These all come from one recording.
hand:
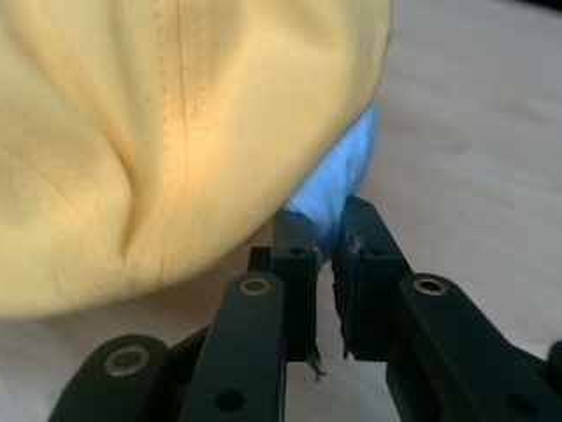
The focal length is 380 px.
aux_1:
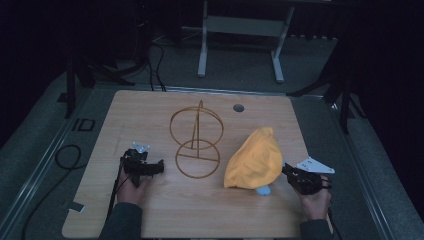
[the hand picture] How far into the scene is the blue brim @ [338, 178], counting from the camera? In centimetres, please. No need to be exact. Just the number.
11

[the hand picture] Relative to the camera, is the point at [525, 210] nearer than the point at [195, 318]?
Nope

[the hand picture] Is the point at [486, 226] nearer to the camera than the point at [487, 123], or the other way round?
point at [486, 226]

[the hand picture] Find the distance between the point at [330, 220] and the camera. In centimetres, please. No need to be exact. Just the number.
10

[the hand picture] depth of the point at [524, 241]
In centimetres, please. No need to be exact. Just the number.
20

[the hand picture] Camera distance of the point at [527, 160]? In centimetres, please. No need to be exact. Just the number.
24

